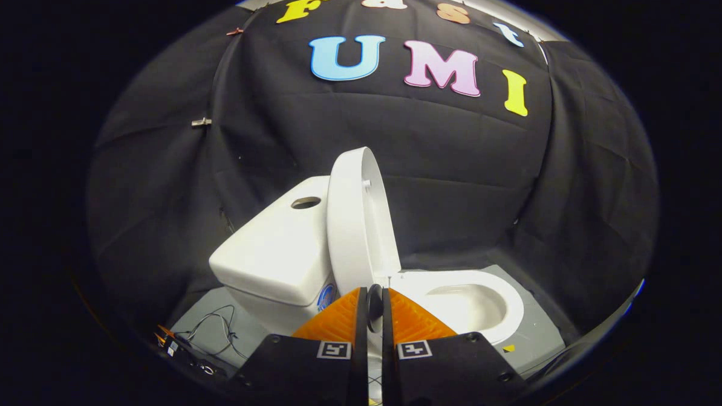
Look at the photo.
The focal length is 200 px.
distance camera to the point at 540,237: 82.9 centimetres
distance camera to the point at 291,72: 63.7 centimetres
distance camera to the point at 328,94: 70.5 centimetres
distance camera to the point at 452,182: 88.7 centimetres
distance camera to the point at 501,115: 67.0 centimetres
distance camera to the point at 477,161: 81.4 centimetres
